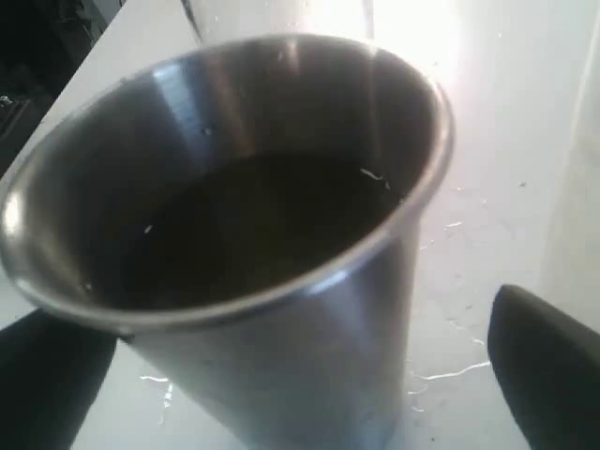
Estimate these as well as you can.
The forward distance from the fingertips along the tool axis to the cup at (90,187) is 1.0 centimetres.
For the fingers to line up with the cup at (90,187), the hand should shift 5.3 centimetres to the left.
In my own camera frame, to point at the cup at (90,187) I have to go up.
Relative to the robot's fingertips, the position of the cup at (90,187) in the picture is higher.
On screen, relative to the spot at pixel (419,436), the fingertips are higher.
